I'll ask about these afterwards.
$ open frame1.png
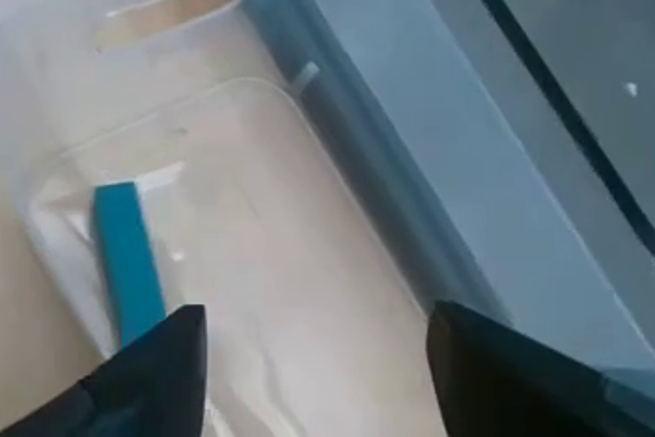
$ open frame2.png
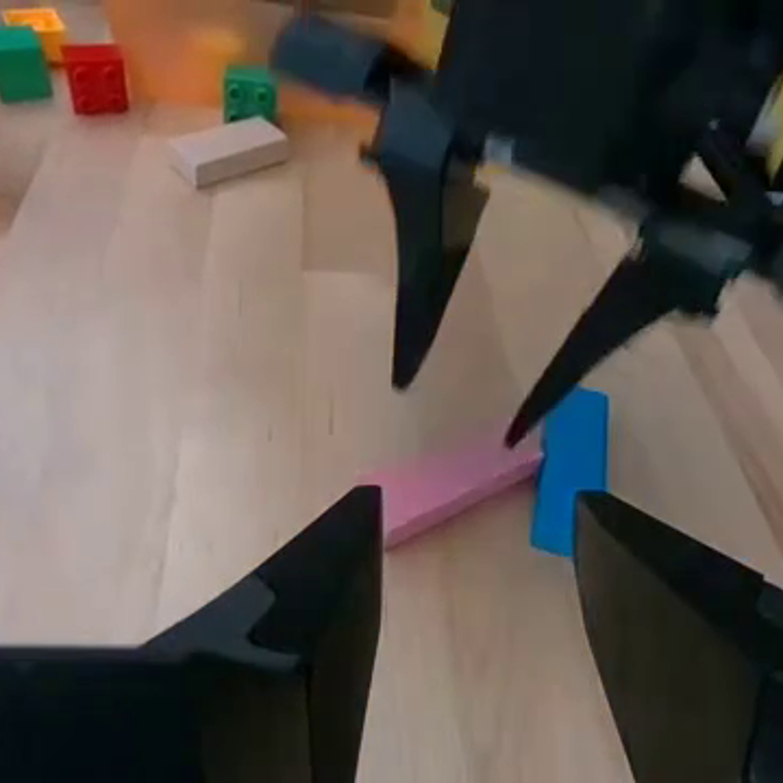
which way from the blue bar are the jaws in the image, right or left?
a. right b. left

b

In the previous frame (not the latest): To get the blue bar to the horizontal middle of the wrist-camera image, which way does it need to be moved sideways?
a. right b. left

a

